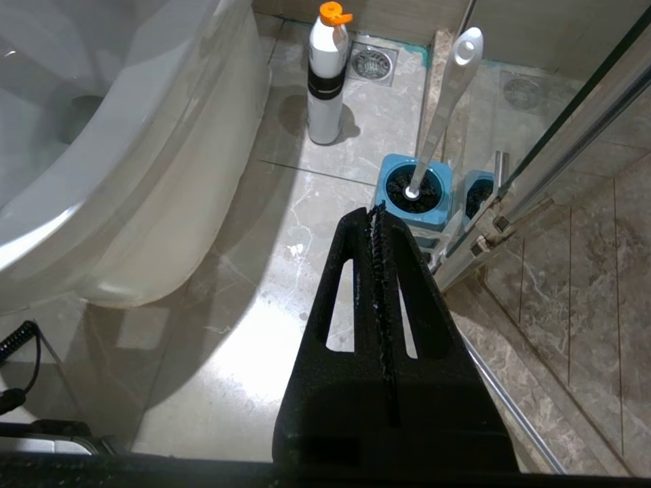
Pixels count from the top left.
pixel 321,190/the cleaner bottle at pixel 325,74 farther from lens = pixel 321,190
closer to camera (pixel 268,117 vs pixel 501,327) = pixel 501,327
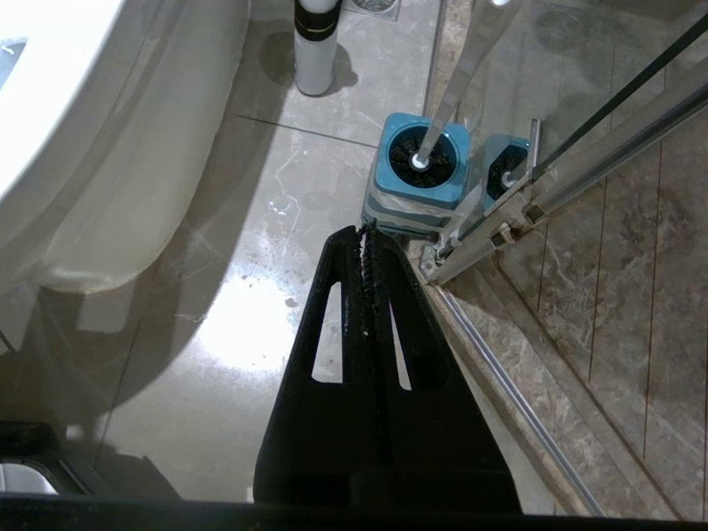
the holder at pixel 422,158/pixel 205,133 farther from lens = pixel 205,133
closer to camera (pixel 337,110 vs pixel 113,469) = pixel 113,469
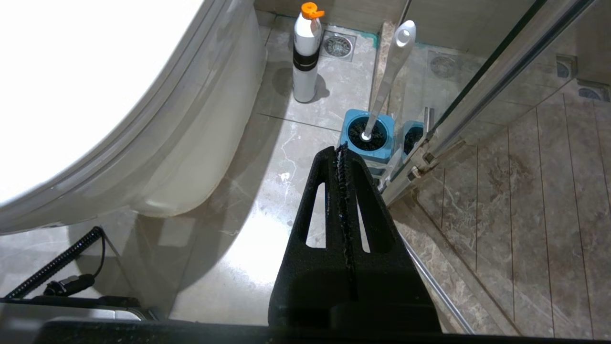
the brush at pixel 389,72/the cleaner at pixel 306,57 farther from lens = the cleaner
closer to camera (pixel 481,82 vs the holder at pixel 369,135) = pixel 481,82
